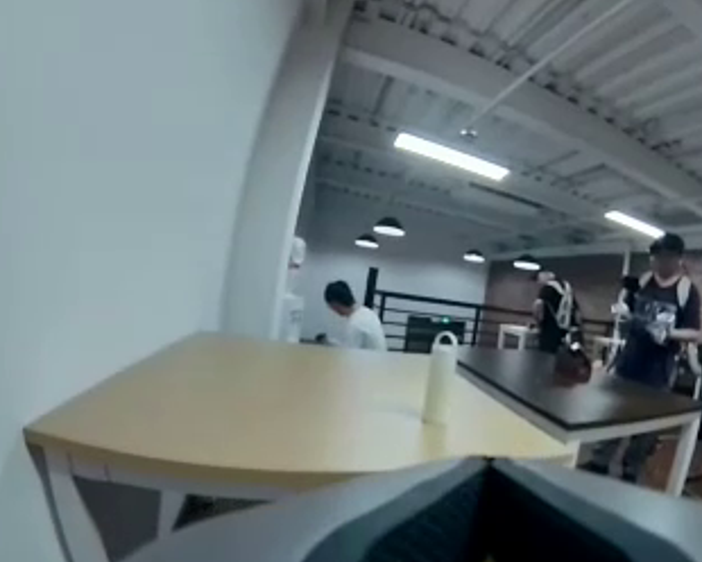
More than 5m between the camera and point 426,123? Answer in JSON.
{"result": false}
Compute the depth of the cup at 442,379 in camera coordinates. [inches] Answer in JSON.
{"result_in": 27.0}
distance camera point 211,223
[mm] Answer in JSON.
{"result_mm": 1416}
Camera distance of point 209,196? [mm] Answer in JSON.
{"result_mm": 1329}
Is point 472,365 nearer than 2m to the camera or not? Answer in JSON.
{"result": true}
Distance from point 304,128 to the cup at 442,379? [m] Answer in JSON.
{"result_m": 1.700}
